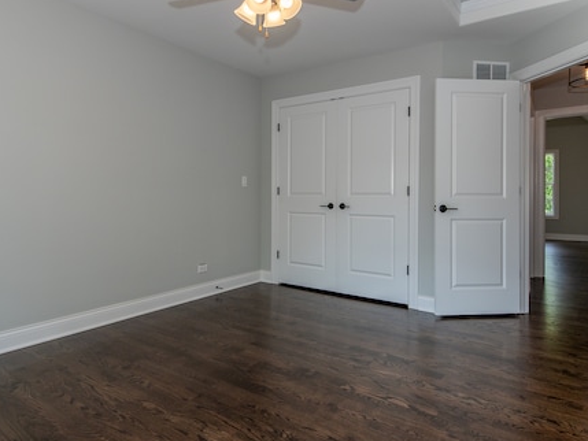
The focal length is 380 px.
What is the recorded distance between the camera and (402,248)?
3.95m

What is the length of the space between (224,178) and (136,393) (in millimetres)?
2706

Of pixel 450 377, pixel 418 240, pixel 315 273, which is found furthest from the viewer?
pixel 315 273

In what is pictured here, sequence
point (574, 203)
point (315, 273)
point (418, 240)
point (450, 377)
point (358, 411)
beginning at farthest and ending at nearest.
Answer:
1. point (574, 203)
2. point (315, 273)
3. point (418, 240)
4. point (450, 377)
5. point (358, 411)

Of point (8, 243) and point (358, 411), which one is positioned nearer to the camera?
point (358, 411)

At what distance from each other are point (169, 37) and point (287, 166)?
74.7 inches

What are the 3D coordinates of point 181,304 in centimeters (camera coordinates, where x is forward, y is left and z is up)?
(381, 113, -84)

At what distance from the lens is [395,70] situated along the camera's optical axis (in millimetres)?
3914

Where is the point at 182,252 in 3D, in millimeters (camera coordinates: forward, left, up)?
(3911, 1149, -331)

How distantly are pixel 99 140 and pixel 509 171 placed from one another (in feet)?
11.9

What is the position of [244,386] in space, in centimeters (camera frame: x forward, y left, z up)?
(220, 29, -96)

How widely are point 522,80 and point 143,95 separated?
348 centimetres

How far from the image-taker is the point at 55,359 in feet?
8.30

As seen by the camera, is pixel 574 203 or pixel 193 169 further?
pixel 574 203

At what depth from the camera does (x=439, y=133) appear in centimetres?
357

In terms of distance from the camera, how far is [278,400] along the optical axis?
206 centimetres

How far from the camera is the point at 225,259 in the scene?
4432mm

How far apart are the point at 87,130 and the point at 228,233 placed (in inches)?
74.5

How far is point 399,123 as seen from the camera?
3909mm

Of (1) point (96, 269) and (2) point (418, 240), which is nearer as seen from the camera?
(1) point (96, 269)

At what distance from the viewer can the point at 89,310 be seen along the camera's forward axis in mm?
3136

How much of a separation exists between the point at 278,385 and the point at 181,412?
1.85 feet

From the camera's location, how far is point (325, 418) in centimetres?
190
